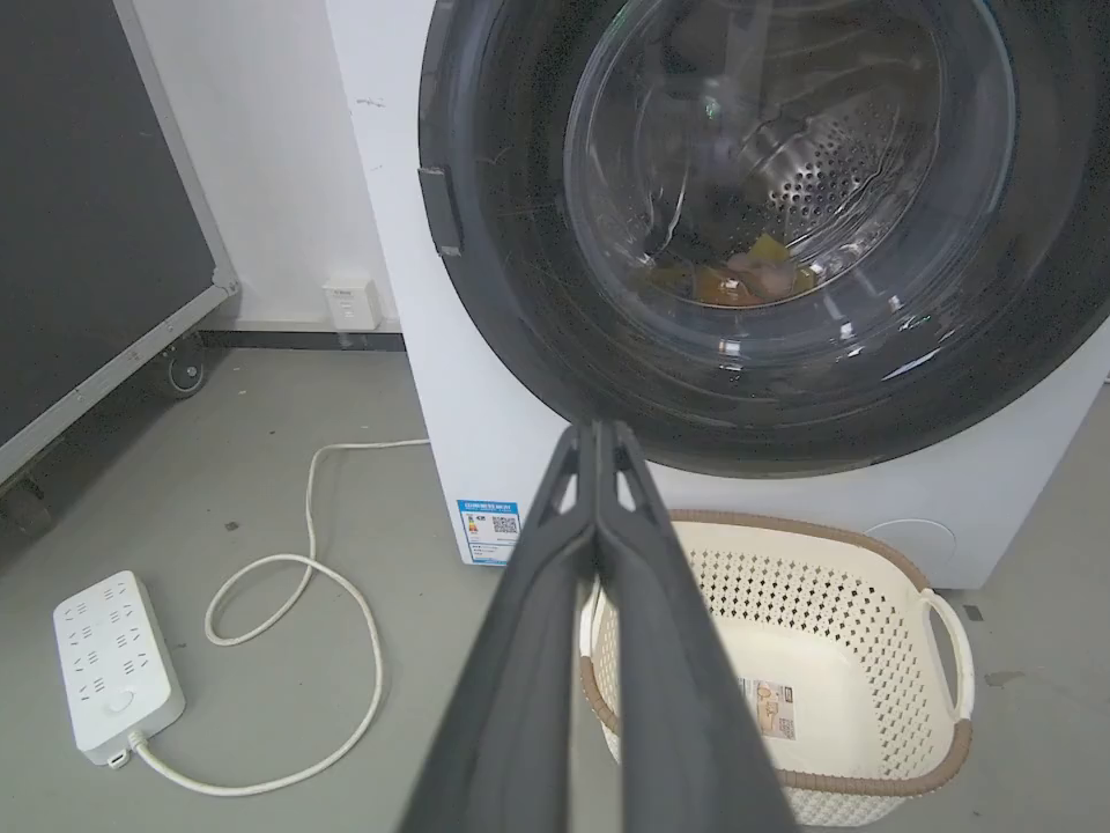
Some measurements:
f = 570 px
Q: I need the width of the white power strip at (123, 690). Give it in inches.
A: 4.3 inches.
Q: the washing machine vs the white power strip at (123, 690), which is further away
A: The white power strip.
Q: Tell me how far it is between the white power strip at (123, 690) and the washing machine at (779, 223). Give it in inches.
A: 32.0 inches.
